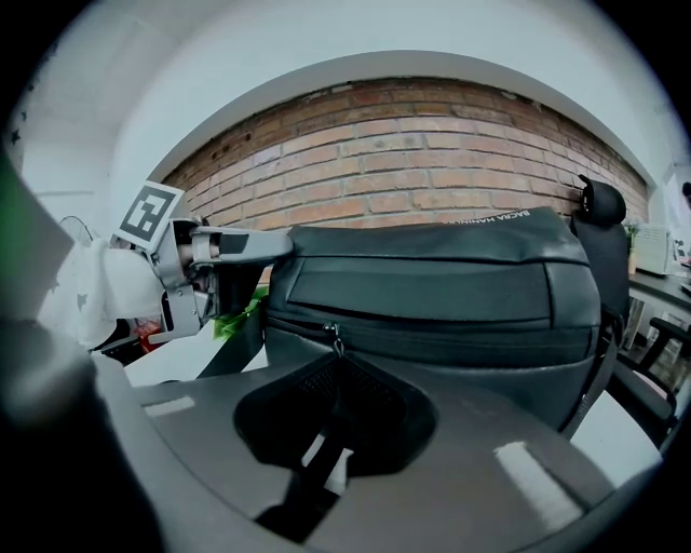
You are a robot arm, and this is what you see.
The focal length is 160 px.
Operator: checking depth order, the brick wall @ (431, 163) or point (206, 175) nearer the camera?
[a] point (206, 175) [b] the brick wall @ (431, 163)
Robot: b
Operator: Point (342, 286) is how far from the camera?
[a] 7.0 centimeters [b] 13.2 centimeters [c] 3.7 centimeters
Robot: b
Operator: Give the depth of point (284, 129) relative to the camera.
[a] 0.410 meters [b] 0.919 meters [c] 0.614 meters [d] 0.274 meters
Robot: a
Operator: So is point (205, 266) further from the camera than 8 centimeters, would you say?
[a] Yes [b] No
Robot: a
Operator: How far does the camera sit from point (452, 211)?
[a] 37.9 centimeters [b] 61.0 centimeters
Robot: a
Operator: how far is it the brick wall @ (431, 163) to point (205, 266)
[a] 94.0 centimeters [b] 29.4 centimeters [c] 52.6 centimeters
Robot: c
